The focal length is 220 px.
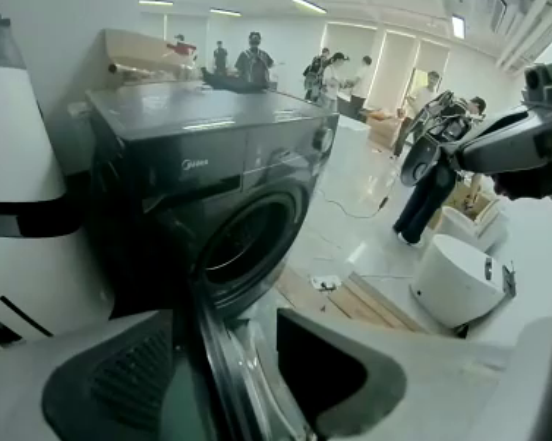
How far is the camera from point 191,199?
356mm

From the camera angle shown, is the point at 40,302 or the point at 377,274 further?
the point at 377,274

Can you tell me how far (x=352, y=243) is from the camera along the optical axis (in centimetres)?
192.6

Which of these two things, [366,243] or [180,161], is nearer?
[180,161]

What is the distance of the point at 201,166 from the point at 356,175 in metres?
2.99

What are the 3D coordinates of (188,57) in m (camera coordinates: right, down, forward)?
(-0.384, -0.781, 0.832)

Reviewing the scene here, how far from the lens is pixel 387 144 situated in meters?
4.32

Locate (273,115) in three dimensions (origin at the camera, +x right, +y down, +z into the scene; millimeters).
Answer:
(0, -218, 433)

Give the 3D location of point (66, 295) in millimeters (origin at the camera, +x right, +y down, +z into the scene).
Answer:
(-480, 195, 365)

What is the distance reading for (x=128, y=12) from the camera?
844 mm

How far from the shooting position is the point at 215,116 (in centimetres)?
36.1

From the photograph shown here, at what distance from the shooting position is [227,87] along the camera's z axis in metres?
0.63

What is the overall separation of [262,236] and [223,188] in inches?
16.89

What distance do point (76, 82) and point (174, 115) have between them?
1324 mm

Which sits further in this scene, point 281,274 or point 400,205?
point 400,205

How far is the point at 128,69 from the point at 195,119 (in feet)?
2.27

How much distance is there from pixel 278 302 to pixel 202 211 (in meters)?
0.79

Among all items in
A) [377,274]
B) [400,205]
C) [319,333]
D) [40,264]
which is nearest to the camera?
[319,333]

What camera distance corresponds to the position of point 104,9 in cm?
71.8

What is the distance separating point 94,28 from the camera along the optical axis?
745 mm

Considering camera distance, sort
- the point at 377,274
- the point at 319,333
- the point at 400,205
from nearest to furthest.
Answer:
the point at 319,333 → the point at 377,274 → the point at 400,205

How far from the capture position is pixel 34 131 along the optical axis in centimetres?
23.7

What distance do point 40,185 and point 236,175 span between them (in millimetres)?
387
